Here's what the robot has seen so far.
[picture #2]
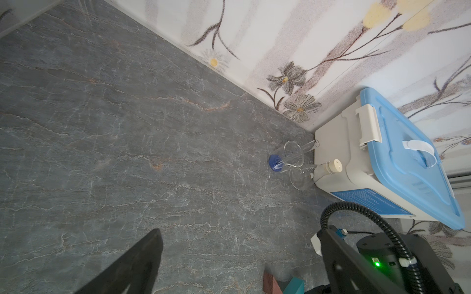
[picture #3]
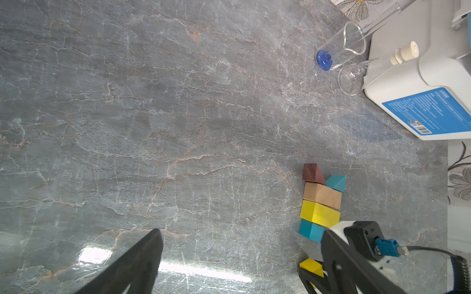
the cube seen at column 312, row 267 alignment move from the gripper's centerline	right 11.4 centimeters, then down 18.8 centimeters
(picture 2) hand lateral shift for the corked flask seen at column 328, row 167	right 19.0 centimeters
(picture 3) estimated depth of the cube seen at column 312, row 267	25.9 centimeters
